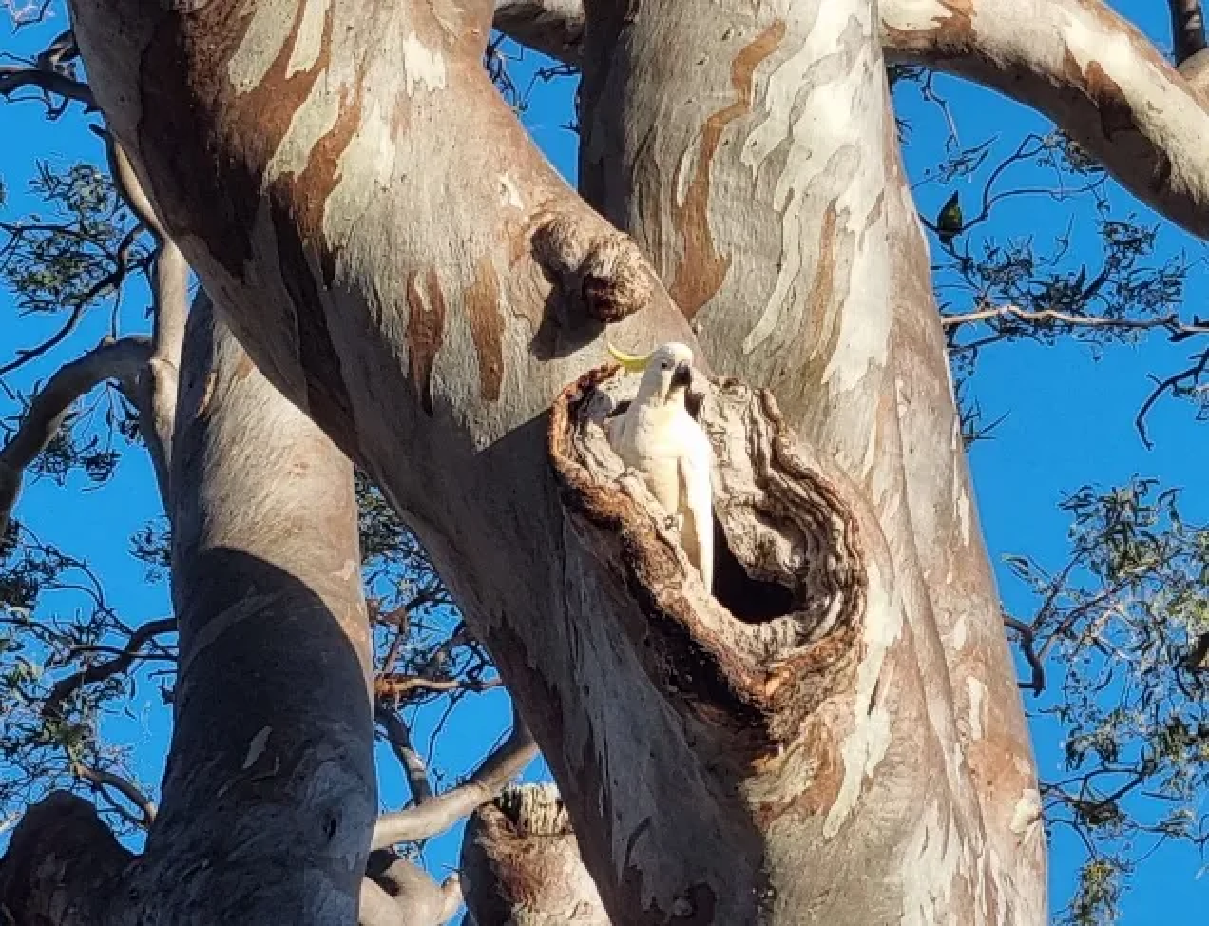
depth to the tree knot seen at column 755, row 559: 4.87 metres
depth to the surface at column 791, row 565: 4.83 metres
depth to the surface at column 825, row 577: 4.79 metres
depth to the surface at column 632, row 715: 5.01 metres
